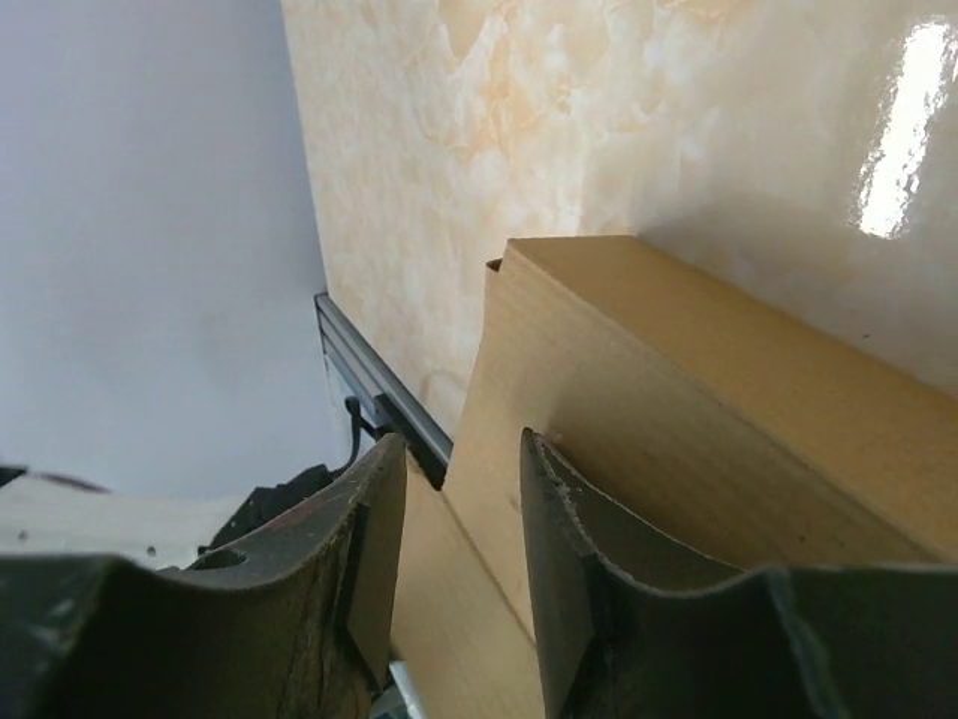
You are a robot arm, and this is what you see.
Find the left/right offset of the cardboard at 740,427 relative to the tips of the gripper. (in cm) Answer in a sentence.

Lining my fingers up with the cardboard at 740,427 takes a sideways move of 4.9 centimetres right.

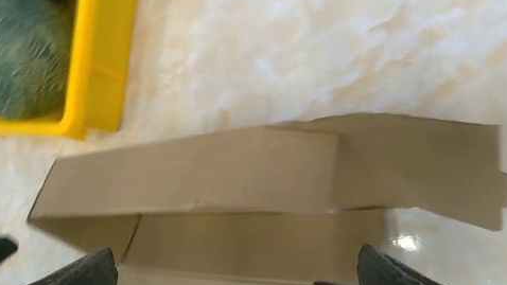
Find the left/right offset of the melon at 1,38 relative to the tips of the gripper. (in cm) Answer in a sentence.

Lining my fingers up with the melon at 1,38 takes a sideways move of 19.2 centimetres left.

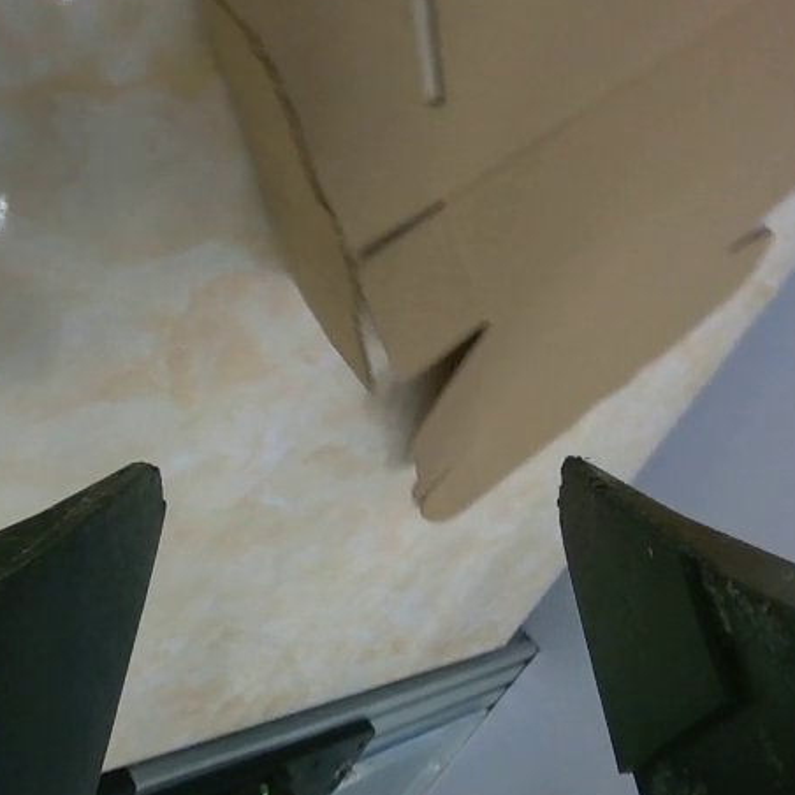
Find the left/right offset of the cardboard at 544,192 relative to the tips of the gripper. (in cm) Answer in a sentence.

Lining my fingers up with the cardboard at 544,192 takes a sideways move of 6.5 centimetres right.

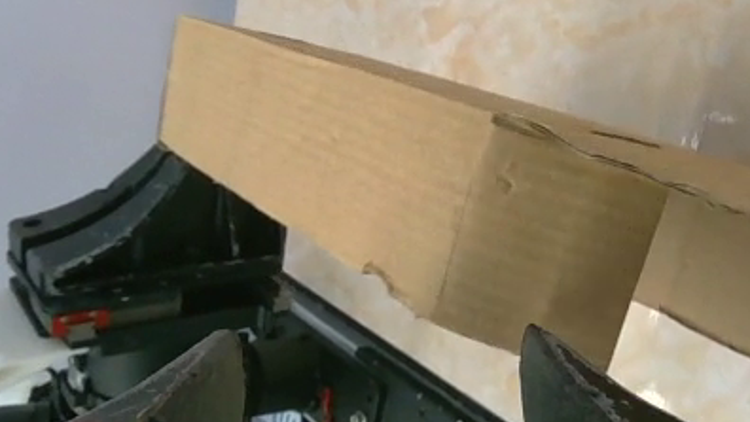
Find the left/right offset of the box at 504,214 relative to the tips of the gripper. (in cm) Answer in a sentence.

Lining my fingers up with the box at 504,214 takes a sideways move of 2.6 centimetres right.

